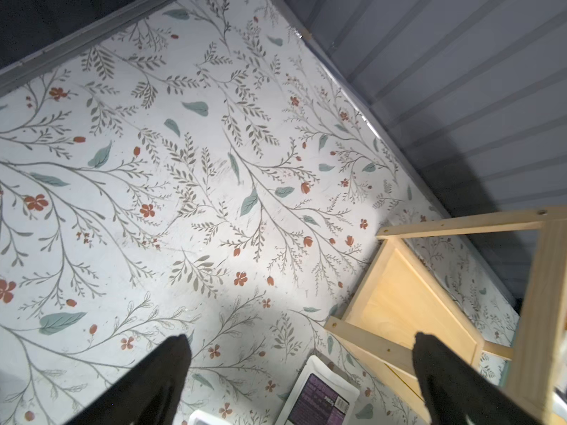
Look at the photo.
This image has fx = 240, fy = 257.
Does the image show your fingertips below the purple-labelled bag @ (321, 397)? no
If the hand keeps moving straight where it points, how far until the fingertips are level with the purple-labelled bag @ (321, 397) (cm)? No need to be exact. 11
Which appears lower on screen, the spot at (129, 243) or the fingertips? the fingertips
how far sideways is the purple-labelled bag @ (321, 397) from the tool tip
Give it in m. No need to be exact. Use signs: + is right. 0.03
